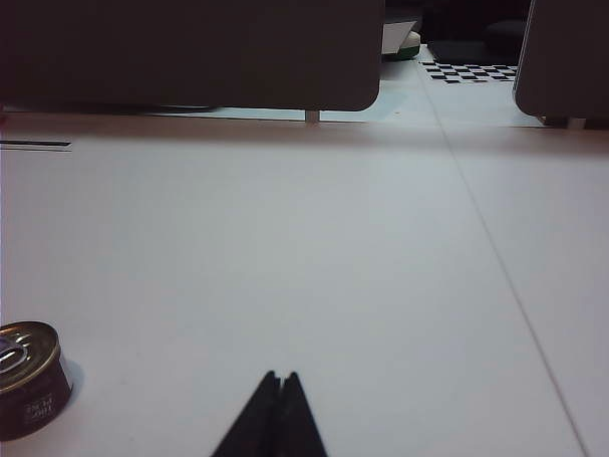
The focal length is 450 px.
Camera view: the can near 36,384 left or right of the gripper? left
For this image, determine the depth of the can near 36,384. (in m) 0.242
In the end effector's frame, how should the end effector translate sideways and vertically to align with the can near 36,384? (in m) left 0.147, then down 0.121
